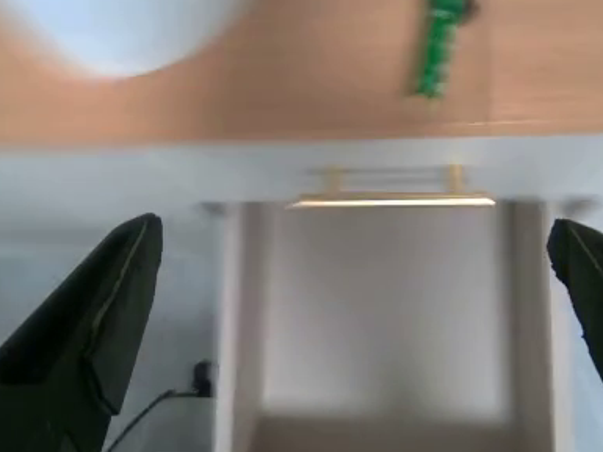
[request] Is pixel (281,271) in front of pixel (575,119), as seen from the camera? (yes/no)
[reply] No
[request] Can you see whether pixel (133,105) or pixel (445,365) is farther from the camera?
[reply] Pixel (445,365)
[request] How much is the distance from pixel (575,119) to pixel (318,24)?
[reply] 14.7 cm
